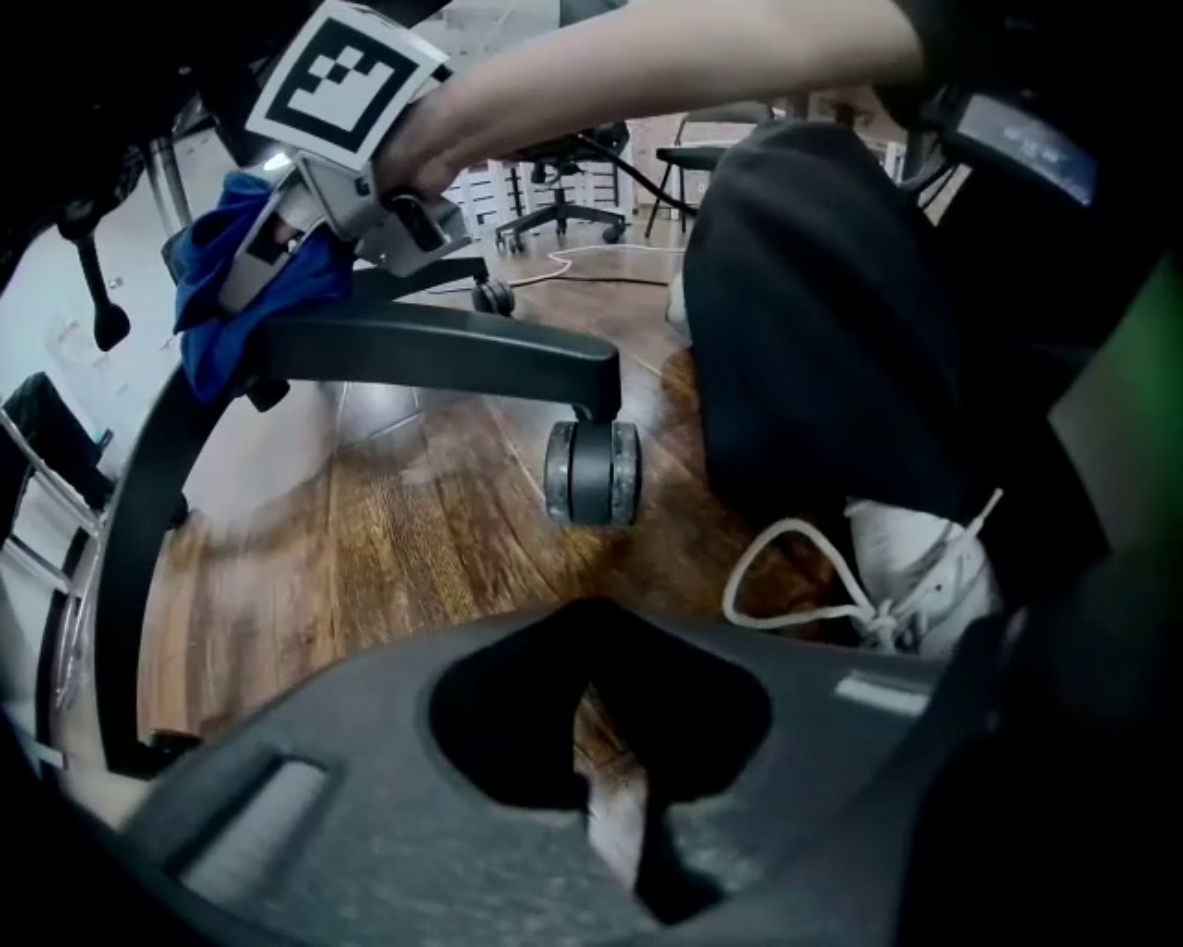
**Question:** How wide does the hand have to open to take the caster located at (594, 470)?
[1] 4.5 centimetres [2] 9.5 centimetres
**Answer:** 1

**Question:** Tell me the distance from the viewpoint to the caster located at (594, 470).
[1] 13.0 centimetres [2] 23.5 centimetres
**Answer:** 1

